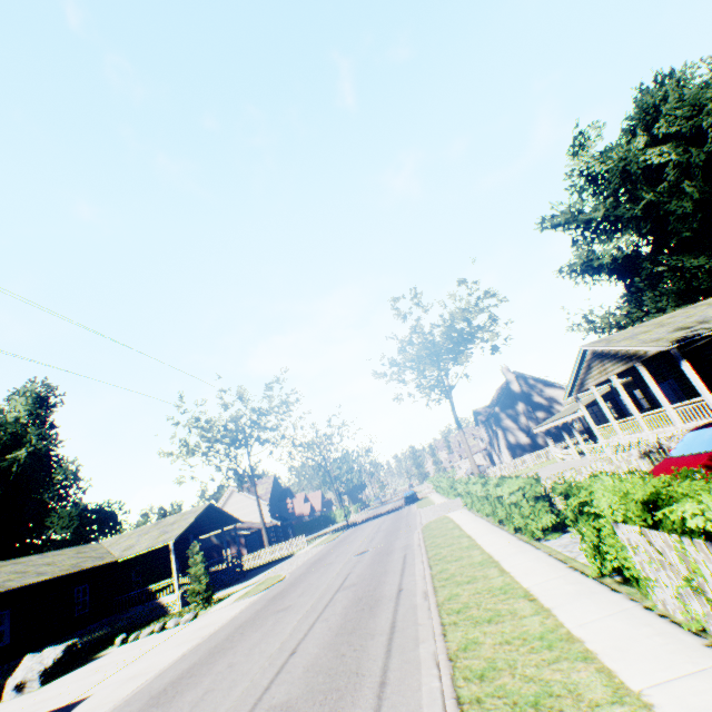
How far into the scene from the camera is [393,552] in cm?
1764

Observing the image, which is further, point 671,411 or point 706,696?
point 671,411

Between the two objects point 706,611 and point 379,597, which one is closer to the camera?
point 706,611

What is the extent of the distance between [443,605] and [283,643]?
16.1ft

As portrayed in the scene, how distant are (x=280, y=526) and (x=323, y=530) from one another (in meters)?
7.16

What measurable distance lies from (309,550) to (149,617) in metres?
13.2

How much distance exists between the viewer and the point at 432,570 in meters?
11.5

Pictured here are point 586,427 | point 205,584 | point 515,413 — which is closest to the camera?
point 205,584

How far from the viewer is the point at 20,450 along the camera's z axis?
36938mm

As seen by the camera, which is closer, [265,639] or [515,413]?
[265,639]

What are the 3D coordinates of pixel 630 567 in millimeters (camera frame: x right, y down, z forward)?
(4375, 3381, 5680)

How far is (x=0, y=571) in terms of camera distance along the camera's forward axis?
71.6ft

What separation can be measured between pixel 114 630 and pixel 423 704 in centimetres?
2986

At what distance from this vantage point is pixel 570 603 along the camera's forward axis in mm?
6270

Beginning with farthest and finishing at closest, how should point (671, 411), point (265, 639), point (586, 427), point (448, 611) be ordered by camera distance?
point (586, 427)
point (671, 411)
point (265, 639)
point (448, 611)

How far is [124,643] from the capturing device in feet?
61.6

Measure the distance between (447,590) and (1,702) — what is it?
20.7m

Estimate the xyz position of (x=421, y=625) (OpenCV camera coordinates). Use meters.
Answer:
(1.44, 5.96, 7.87)

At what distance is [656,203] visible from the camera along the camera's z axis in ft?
131

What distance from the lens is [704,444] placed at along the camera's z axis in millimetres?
9531

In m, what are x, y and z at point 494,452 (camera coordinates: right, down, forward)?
(20.80, 14.45, 53.47)

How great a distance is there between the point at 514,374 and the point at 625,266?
849 inches

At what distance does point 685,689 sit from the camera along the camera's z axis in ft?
12.1
